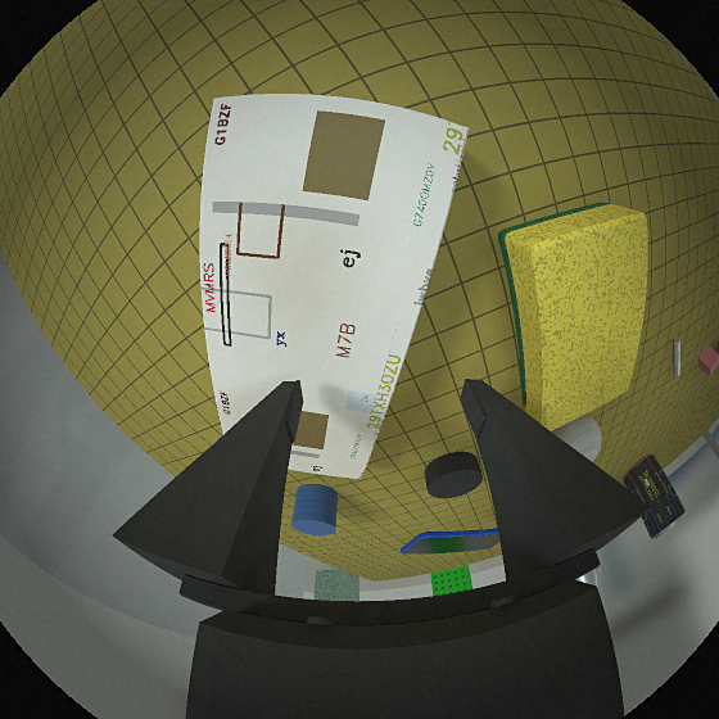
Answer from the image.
What's the spacing between the jaw tips and the cylinder at <315, 510>?
13.9 centimetres
Which sits nearest the claw tips: the phone or the cap?
the cap
Along the line the hand is pointing, how far ahead of the fingertips does the box at <320, 258> lie?
0.8 centimetres
how far sideways is point <652, 438> from the tool tip
38.7 centimetres to the right
What's the left-right separation from the fingertips to the can at <638, 485>?
39.2 centimetres to the right
does the gripper need to shift left to line up with the box at <320, 258>
Answer yes or no.
yes
Which way should I jog the tool to line it up with the sponge at <577, 306>, left or right?
right
Looking down the gripper's axis, how far ahead of the tips is point <144, 419>?
3.6 centimetres
